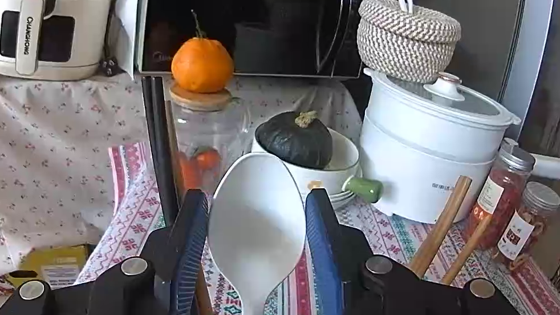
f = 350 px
Q: need width of the squash at <295, 137>
Report lengths in mm.
A: 101 millimetres
Q: Which of these two is further from the camera: the white spoon, the squash at <295, 137>?
A: the squash
Q: Please tell me the depth of the white cooker at <438, 132> as seen from the camera. Report lengths in mm.
A: 399 millimetres
